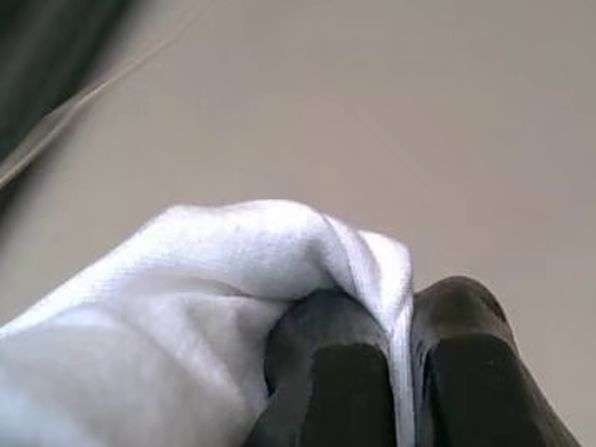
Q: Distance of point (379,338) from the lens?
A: about 7.9cm
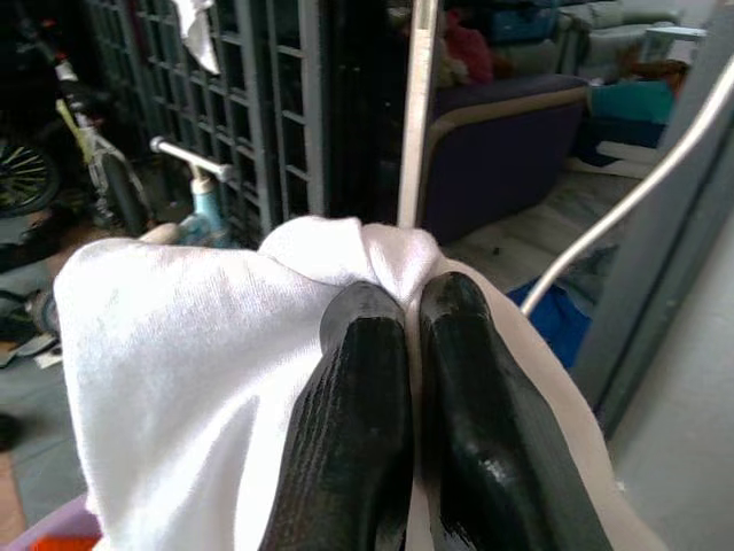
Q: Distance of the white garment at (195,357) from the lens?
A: about 10.0cm
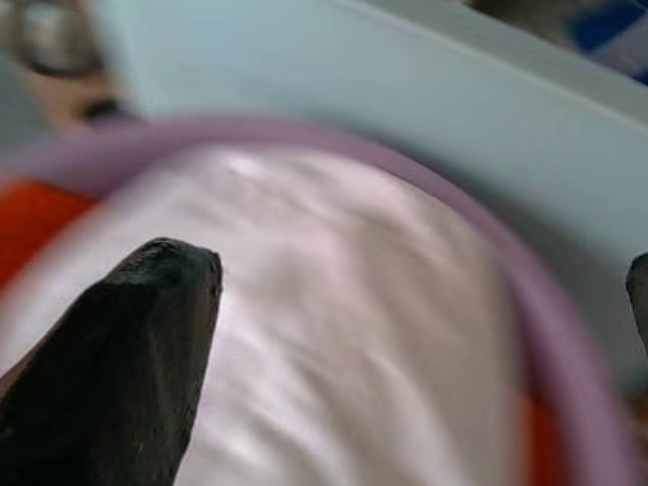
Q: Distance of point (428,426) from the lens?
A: about 22.9cm
